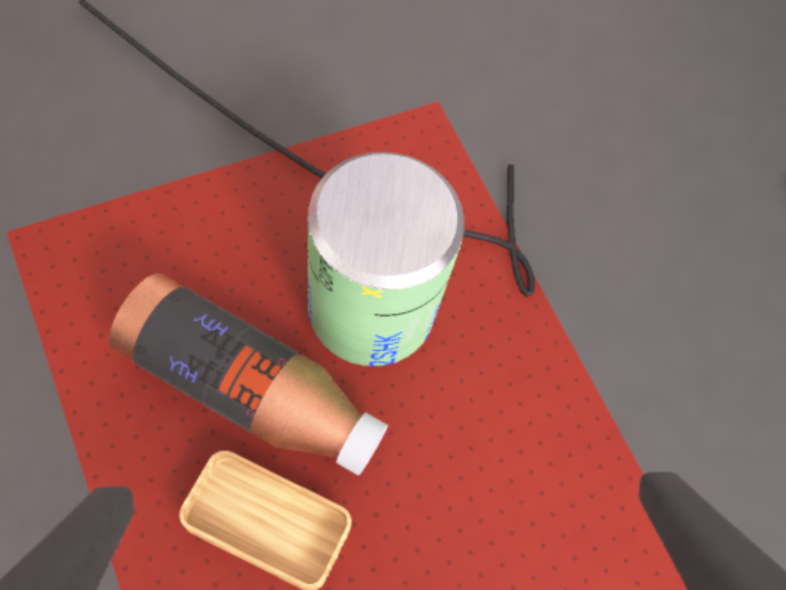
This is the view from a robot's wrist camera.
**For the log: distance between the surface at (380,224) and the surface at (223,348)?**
10 cm

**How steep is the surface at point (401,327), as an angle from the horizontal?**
90 degrees

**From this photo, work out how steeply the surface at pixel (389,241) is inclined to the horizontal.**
0 degrees

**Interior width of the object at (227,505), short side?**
4 cm

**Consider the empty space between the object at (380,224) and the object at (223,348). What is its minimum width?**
2 cm

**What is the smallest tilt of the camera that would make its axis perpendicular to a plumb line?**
64 degrees

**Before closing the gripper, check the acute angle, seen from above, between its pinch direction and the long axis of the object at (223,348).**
31 degrees

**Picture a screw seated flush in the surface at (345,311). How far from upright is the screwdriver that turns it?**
90 degrees

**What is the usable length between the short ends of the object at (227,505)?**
8 cm

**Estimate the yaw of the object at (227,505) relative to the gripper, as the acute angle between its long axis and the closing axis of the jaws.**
27 degrees

